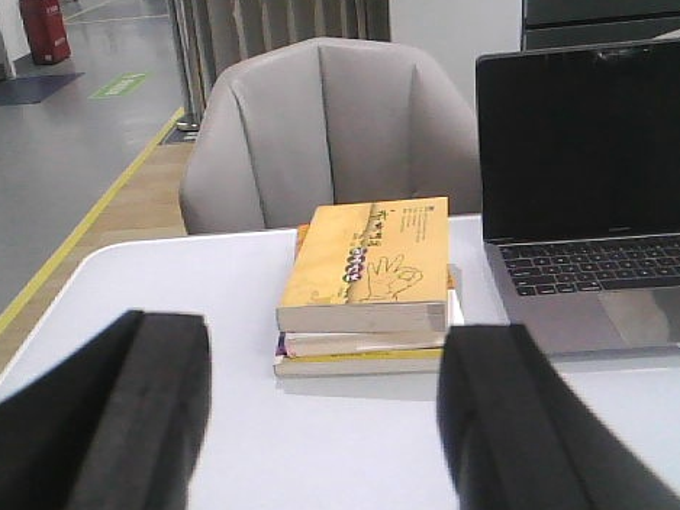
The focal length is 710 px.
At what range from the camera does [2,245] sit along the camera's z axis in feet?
8.992

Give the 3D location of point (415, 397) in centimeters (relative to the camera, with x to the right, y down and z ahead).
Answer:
(6.1, 11.6, 59.3)

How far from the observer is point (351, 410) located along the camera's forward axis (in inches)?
23.06

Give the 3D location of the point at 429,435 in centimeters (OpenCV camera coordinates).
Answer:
(6.8, 13.6, 55.3)

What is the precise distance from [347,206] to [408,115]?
38.6cm

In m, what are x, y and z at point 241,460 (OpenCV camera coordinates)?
(-0.074, 0.154, 0.549)

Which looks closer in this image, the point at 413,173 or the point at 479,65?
the point at 479,65

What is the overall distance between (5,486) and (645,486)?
0.065 meters

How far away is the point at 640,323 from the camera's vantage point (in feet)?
2.094

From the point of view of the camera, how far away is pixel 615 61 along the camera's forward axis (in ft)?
2.410

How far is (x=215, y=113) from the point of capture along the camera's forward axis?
1.094 m

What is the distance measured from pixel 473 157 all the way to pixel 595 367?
1.648 feet

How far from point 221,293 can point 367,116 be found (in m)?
0.480

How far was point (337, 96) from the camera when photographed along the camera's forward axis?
3.722ft

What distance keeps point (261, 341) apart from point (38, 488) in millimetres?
612

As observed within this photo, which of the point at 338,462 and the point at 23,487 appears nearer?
the point at 23,487

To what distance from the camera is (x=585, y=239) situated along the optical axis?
78.4cm

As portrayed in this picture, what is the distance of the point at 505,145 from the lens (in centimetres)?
76.6

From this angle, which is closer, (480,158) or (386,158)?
(480,158)

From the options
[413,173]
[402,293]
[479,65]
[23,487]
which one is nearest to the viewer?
[23,487]

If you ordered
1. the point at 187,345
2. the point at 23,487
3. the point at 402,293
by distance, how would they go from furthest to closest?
the point at 402,293, the point at 187,345, the point at 23,487

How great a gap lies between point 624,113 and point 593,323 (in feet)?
0.812

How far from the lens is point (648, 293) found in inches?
26.79
